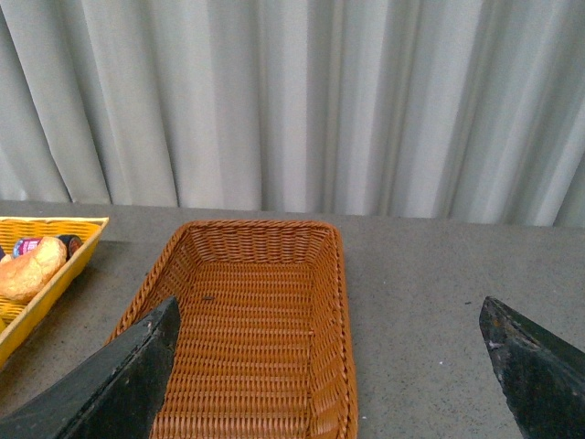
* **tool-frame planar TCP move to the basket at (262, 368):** Left by 41 mm, down by 263 mm.
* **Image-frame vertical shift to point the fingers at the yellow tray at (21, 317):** Down.
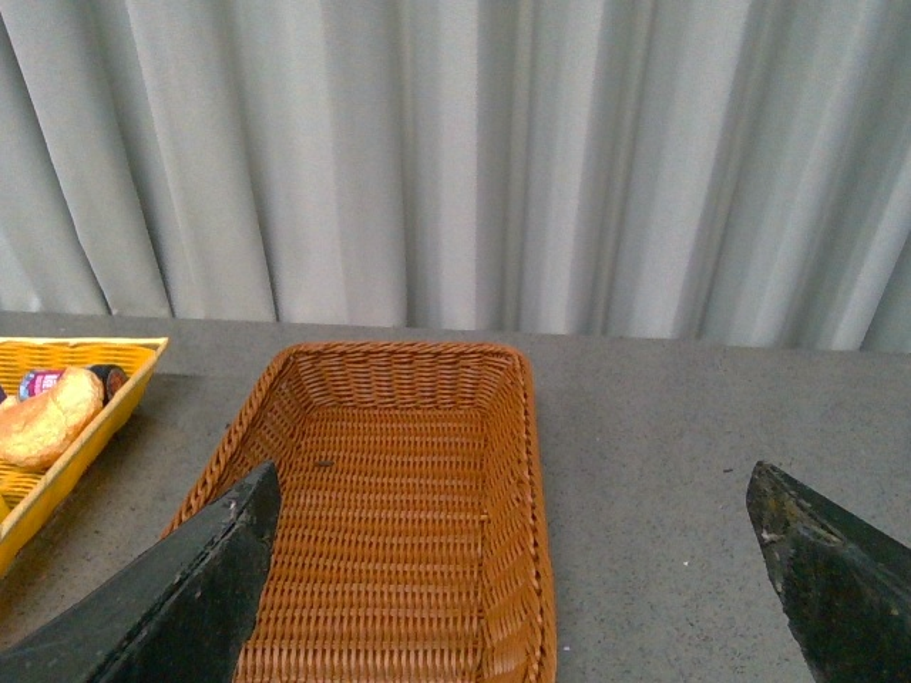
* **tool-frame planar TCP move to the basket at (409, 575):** Left by 41 mm, down by 265 mm.
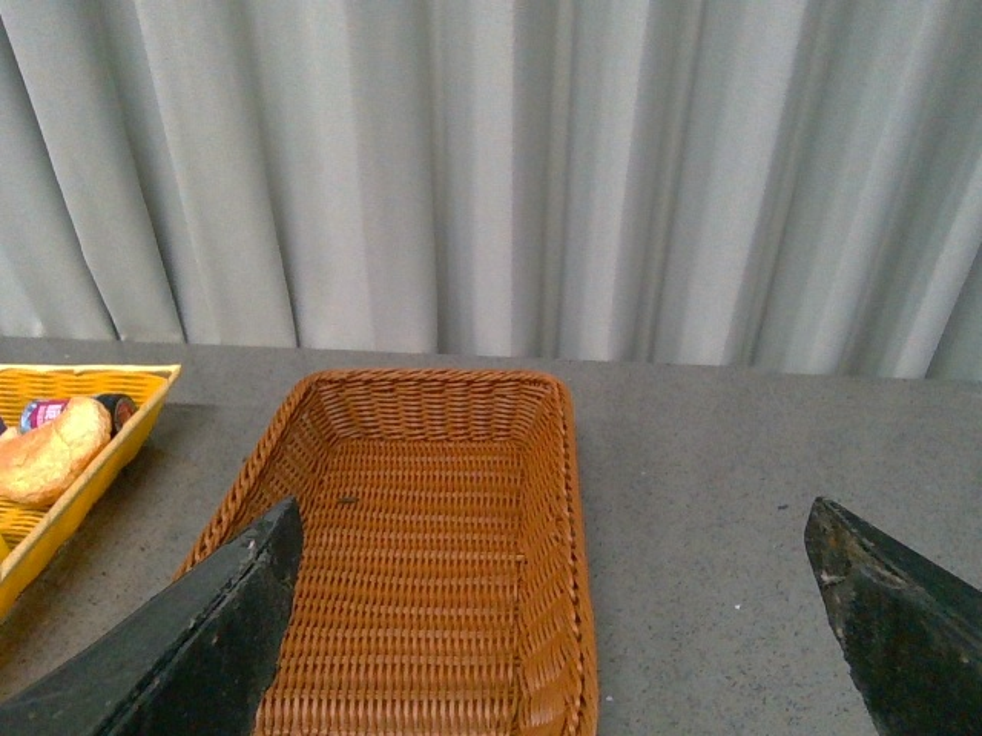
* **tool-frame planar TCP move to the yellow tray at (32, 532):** Left by 317 mm, down by 225 mm.
